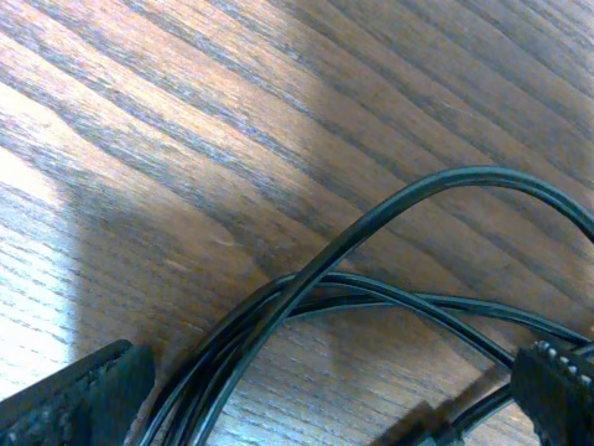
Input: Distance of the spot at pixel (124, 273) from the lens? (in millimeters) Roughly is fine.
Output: That's 103 mm.
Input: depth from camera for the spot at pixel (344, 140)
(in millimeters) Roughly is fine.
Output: It's roughly 106 mm from the lens.
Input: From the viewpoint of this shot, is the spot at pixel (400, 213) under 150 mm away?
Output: yes
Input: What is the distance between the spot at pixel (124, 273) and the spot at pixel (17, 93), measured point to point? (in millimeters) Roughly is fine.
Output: The distance is about 48 mm.
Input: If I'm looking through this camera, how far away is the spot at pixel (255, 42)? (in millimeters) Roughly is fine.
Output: Its depth is about 103 mm.
